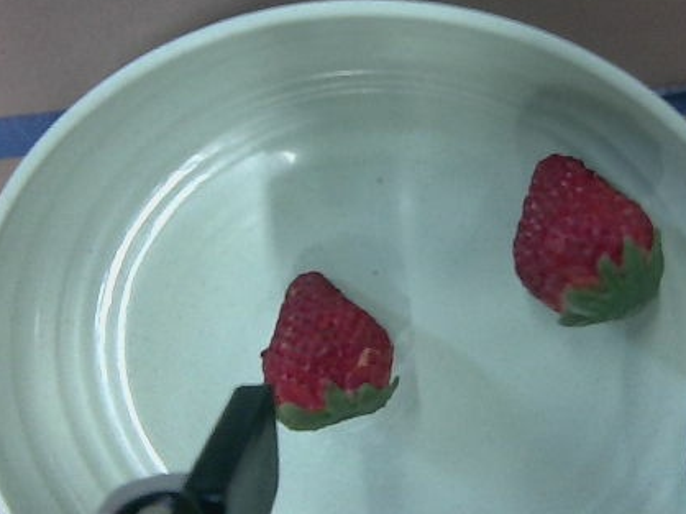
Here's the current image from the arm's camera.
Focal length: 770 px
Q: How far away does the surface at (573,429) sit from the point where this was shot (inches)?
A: About 7.9 in.
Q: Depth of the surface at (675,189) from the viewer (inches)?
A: About 6.5 in.
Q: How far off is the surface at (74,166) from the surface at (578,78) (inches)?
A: About 4.3 in.
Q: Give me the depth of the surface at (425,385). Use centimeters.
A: About 20.2 cm.
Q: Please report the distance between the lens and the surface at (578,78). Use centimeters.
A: About 15.3 cm.
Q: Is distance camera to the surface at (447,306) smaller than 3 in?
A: Nope.
